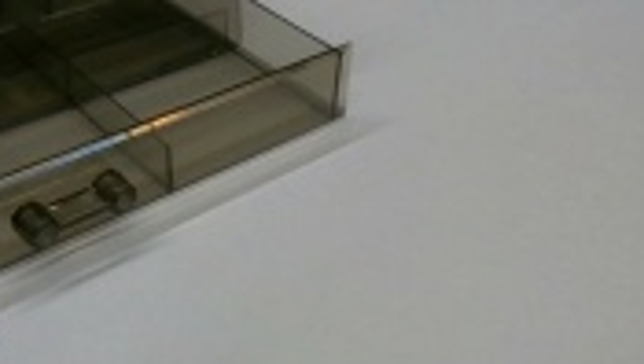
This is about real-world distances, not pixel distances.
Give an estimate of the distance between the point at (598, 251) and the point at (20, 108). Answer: Around 20.7 centimetres.
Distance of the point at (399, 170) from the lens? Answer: Around 28.3 centimetres.
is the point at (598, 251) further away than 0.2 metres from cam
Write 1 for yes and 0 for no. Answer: 1
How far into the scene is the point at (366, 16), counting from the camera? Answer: Around 38.3 centimetres.
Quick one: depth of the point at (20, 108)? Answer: Around 29.2 centimetres.
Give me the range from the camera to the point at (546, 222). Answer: Around 26.3 centimetres.
